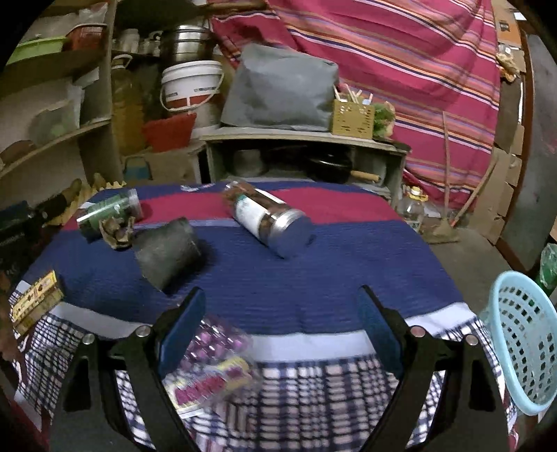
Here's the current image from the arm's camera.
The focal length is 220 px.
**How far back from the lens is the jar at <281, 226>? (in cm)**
approximately 23.1cm

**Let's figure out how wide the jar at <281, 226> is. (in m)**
approximately 0.055m

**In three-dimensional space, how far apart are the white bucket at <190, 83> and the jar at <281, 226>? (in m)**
approximately 0.874m

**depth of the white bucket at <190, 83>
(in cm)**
approximately 71.1cm

